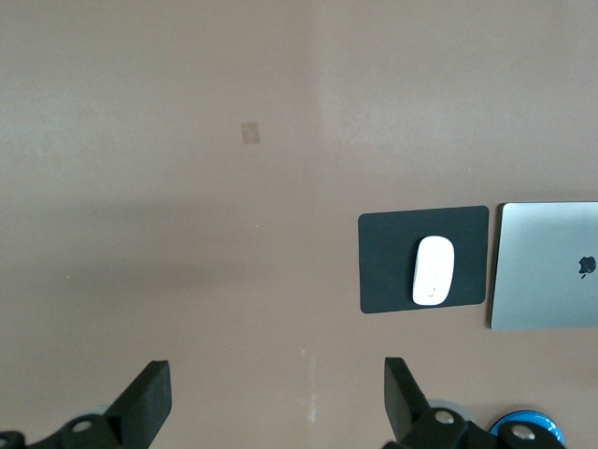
(1) Checking: how far is the point at (63, 331) from my camera right now?
Solution: 0.557 meters.
(2) Would you say the mouse near (434, 269) lies more than 1.2 meters from where the camera is?
Solution: No.
(3) Compute the depth of the point at (474, 315) in camera coordinates.
Solution: 0.597 meters.
(4) Distance of the point at (117, 105) from the lens?
Solution: 0.502 meters.
(5) Is the camera more than 0.3 meters away from the point at (215, 383)?
Solution: Yes.
(6) How far away does the point at (168, 38) sit from the point where this was shot?
Solution: 0.491 meters.
(7) How much distance separates the camera from the point at (517, 33)?
Solution: 0.518 meters.
